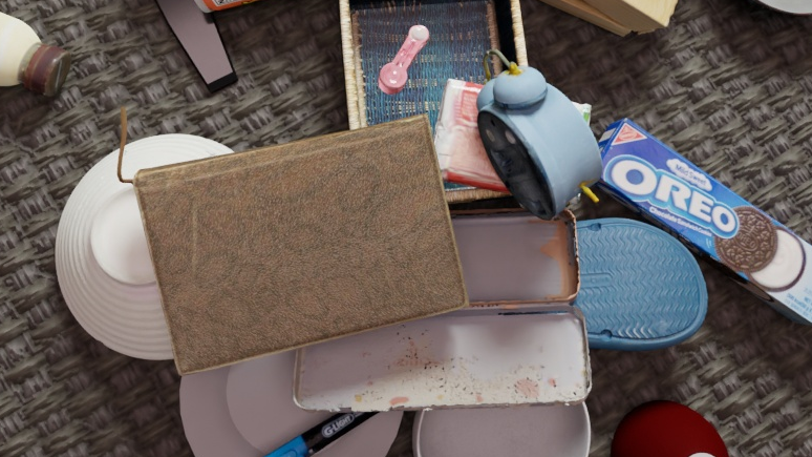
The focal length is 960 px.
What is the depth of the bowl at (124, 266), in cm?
73.1
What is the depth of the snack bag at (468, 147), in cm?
72.5
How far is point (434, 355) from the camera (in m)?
0.691
